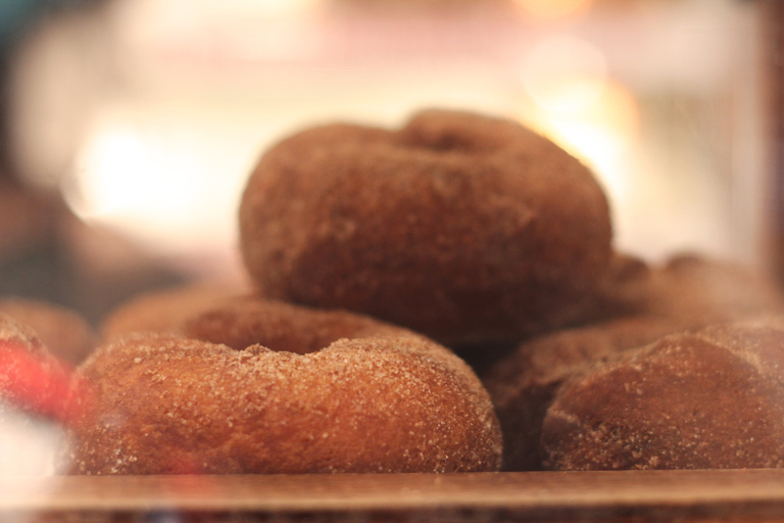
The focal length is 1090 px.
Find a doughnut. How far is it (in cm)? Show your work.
Position in the image: (283, 399)
Edge pixels: (93, 396), (491, 406)
Apparent size = √((491 - 93)² + (406 - 396)²) = 398 px
Physical size ≈ 8.0 cm
Distance from the camera = focal length × physical size / apparent size = 1090 × 8.0 / 398 = 21.9 cm
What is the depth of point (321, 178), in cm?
25.5
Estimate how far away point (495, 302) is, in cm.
25.6
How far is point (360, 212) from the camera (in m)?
0.25
